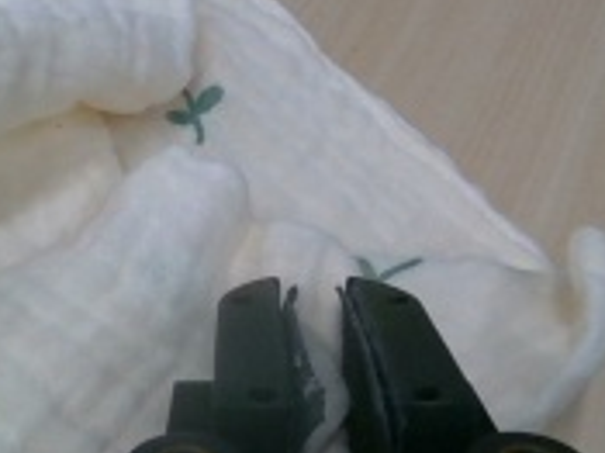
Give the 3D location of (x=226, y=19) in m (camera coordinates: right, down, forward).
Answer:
(-0.018, -0.047, 0.176)

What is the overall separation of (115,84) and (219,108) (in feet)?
0.082

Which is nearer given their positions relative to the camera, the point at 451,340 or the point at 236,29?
the point at 451,340

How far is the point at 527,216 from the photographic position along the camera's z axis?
16.4 cm

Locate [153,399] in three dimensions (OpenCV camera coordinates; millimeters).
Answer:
(-21, 24, 101)

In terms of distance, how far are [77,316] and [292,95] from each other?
0.259ft

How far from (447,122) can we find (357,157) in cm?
2.7

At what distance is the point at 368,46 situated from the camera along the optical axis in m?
0.183

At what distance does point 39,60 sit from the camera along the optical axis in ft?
0.431

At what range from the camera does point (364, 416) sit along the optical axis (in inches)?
3.39

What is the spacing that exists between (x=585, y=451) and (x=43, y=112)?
112 millimetres

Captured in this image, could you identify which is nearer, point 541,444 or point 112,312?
point 541,444

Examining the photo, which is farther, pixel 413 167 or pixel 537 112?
pixel 537 112

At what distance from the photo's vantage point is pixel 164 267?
0.119 meters

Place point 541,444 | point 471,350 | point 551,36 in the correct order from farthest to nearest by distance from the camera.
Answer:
point 551,36 > point 471,350 > point 541,444

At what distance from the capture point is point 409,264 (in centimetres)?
14.1

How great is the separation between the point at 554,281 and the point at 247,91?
0.074m

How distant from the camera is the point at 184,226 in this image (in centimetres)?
12.8

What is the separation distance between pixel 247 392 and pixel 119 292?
42 millimetres

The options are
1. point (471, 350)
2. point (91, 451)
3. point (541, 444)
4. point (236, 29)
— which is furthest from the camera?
point (236, 29)

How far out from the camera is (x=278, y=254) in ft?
0.431

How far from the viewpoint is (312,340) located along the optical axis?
114 mm

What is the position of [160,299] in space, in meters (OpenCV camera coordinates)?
(-0.022, 0.011, 0.114)
